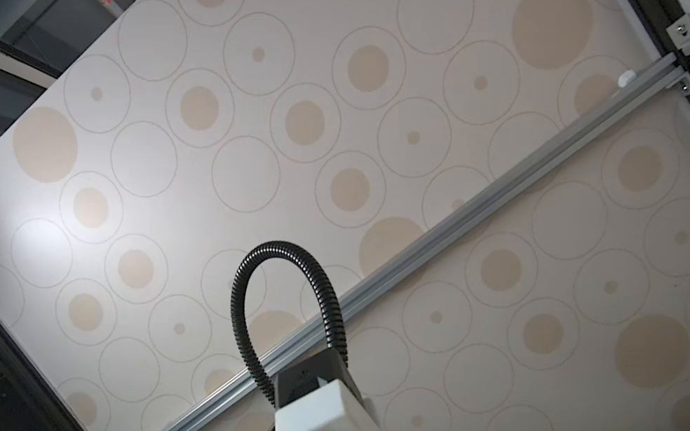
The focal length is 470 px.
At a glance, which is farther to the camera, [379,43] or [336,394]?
[379,43]

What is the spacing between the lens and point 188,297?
0.706m

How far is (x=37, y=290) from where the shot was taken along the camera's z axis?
694mm

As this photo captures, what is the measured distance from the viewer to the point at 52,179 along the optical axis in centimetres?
69.5

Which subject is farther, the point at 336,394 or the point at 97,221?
the point at 97,221

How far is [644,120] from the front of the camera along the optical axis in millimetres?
735

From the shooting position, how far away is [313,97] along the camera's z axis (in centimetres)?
71.5

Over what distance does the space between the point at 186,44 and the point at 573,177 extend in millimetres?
584

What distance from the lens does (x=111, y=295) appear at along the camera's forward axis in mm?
700

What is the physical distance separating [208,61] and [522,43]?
441mm

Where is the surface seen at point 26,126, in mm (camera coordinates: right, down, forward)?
(-490, -126, 692)

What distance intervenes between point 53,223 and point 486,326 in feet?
2.250

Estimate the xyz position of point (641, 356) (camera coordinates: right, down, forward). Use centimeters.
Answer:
(43.3, 20.2, 73.6)

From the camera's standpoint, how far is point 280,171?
71.3cm

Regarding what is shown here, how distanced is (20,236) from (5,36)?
2.012m

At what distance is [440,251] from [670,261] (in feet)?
1.063

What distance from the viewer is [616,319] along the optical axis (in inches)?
28.91

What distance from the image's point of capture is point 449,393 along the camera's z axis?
72.5cm

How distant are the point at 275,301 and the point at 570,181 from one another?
455 millimetres

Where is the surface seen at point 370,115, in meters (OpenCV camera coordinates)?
(0.031, -0.128, 0.719)
